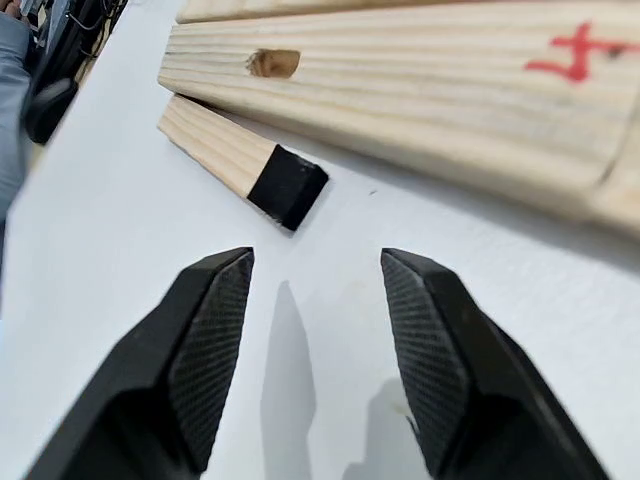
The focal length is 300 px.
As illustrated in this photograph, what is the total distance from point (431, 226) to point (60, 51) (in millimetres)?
616

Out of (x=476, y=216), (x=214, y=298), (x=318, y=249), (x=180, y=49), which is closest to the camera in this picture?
(x=214, y=298)

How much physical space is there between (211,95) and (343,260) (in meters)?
0.127

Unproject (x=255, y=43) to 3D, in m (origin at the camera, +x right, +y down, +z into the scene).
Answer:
(-0.031, -0.103, 0.154)

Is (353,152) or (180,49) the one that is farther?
(180,49)

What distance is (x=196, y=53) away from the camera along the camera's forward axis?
0.634 ft

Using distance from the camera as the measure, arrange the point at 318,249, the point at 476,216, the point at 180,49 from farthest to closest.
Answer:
the point at 180,49 → the point at 318,249 → the point at 476,216

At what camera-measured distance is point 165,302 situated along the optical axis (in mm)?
64

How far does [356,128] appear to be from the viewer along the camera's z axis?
0.105 m

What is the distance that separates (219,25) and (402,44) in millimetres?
139

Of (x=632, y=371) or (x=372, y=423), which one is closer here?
(x=632, y=371)

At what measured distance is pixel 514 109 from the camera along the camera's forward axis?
0.076 meters

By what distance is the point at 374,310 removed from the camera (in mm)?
105

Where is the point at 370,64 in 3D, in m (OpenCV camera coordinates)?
(0.018, -0.064, 0.106)

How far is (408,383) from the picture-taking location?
0.079 meters

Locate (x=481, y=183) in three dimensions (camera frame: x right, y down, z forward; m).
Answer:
(0.047, -0.018, 0.086)

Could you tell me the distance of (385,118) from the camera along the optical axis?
3.86 inches

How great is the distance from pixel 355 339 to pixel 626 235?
7.8 cm

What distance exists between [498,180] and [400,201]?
0.033 m

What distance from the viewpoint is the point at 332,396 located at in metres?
0.105

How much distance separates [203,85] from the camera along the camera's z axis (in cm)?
17.8

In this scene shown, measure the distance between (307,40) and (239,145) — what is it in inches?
2.16

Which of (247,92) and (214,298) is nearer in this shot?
(214,298)
